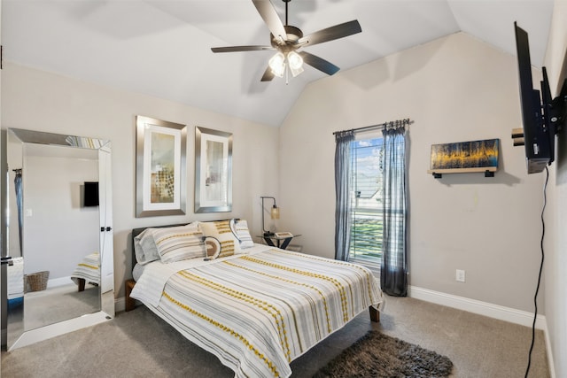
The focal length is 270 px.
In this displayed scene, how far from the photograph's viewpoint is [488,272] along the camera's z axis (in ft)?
9.24

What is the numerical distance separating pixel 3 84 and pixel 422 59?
4208 millimetres

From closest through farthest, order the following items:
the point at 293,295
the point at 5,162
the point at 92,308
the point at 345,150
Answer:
the point at 293,295 → the point at 5,162 → the point at 92,308 → the point at 345,150

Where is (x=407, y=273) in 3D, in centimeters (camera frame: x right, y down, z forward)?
(151, 102, 332)

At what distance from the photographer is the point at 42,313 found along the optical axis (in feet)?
8.14

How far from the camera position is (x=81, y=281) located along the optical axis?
276 centimetres

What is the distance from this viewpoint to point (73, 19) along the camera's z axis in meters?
2.36

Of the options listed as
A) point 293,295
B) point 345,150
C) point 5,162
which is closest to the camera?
point 293,295

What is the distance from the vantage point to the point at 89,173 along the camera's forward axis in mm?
2809

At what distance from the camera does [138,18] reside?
2549 mm

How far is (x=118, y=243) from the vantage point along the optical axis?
3029mm

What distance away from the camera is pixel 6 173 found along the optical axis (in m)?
2.33

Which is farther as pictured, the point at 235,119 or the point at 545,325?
the point at 235,119

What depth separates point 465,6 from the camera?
2.33m

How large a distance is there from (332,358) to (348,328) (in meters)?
0.52

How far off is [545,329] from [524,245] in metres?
0.74

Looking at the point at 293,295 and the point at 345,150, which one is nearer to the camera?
the point at 293,295

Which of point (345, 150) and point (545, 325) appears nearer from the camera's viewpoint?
point (545, 325)

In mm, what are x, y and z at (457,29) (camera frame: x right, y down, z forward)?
(1888, -1729, 2957)

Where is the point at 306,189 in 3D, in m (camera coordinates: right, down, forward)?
(0.38, 0.00, 4.39)

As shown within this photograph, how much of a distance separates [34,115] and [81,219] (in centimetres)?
105

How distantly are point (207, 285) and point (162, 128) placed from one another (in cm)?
213

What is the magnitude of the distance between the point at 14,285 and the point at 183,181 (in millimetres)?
1833
